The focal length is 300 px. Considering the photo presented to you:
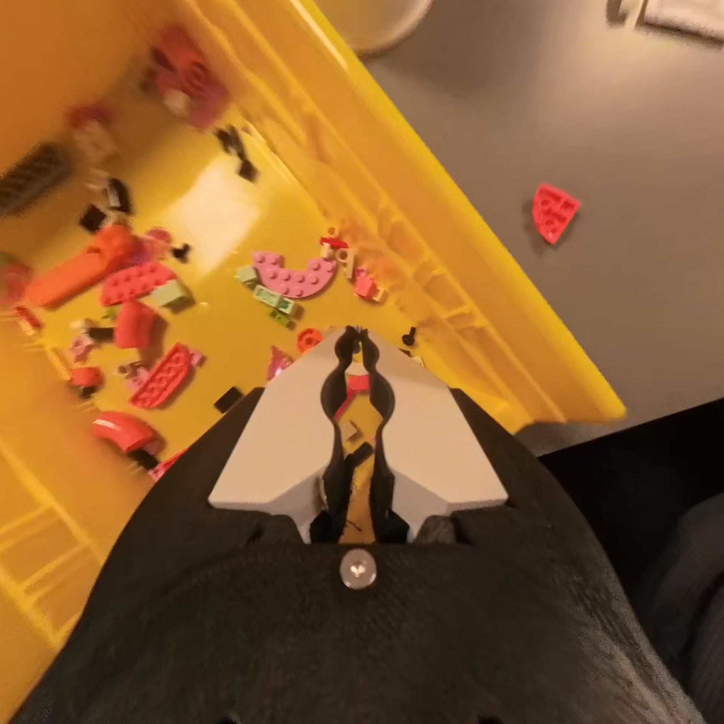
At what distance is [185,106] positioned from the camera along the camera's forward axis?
0.559 feet

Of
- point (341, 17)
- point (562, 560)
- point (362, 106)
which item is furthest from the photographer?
point (341, 17)

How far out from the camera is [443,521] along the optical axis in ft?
0.20

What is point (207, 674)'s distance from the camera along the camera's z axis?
0.131ft

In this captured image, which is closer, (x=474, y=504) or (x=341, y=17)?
(x=474, y=504)

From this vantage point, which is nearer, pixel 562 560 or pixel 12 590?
pixel 562 560

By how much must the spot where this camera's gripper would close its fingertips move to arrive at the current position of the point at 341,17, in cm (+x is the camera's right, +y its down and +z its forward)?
(-1.1, -17.3, 1.4)

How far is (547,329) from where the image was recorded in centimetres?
8.1

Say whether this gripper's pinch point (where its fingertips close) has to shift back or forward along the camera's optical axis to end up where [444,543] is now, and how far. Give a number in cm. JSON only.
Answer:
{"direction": "back", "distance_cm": 9.7}

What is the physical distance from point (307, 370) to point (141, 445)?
146mm

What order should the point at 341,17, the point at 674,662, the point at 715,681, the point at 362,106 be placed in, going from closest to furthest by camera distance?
the point at 362,106, the point at 341,17, the point at 715,681, the point at 674,662

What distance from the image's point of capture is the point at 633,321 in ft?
0.59

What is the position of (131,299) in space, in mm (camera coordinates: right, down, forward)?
(-130, -35, 171)

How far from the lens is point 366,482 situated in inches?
7.30

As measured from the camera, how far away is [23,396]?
0.521 feet

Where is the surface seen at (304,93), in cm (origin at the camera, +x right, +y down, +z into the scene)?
(-1.9, -9.0, 10.1)

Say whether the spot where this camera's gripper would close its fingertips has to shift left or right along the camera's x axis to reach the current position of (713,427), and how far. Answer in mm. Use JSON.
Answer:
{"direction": "right", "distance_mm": 324}

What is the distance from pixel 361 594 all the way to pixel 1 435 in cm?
19.1

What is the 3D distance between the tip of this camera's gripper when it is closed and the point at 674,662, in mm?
327

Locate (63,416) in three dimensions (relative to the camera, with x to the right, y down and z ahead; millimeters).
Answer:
(-165, 30, 168)

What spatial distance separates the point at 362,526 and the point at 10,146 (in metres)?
0.29

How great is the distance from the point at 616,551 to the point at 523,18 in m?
0.39

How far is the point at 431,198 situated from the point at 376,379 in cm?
5.7

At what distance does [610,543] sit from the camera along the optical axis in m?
0.27

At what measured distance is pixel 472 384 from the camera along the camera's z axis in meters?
0.16

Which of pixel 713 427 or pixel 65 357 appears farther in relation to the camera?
pixel 713 427

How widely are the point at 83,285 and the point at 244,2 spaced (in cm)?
16.5
